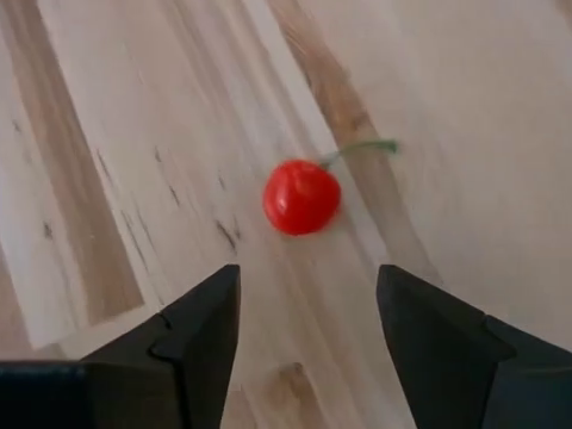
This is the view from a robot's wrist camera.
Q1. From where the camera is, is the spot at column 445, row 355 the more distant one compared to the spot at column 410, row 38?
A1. No.

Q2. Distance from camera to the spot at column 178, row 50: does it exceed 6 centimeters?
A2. Yes.

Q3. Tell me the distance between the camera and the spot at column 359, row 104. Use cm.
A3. 14.6 centimeters.

